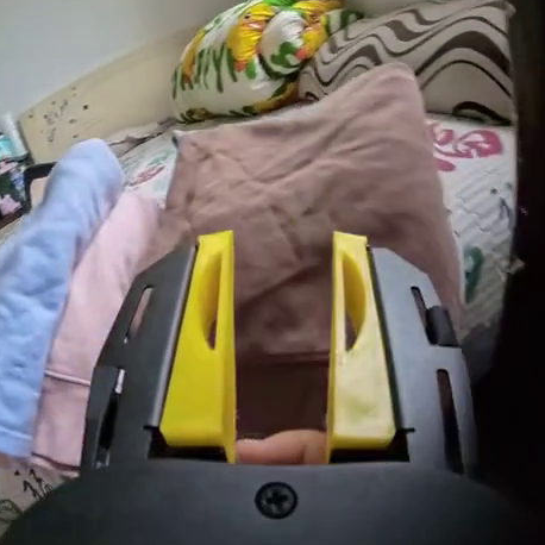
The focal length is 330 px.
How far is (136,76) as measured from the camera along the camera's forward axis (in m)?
2.25

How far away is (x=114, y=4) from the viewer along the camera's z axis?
194.8 centimetres

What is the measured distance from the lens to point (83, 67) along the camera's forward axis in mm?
2140

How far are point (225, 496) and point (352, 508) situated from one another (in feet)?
0.07

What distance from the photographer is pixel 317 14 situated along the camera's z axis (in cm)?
103.8

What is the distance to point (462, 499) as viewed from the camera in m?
0.04

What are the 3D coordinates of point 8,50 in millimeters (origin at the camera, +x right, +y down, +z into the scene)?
(-2267, -1796, 1902)

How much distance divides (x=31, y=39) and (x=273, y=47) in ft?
8.00

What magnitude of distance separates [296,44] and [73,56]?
2207 mm

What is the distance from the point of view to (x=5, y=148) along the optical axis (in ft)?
6.81

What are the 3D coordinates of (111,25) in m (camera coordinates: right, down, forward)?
(-1.317, -1.928, 2.032)

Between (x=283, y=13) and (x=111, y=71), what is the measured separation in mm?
1885

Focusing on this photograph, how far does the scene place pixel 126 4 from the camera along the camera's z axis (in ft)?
6.46

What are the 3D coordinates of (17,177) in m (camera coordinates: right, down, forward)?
(-1.982, -0.680, 2.082)

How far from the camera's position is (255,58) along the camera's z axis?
1.12 m

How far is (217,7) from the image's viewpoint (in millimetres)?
2111

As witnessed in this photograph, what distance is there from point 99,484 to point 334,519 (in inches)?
1.58

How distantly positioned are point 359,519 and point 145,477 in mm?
36
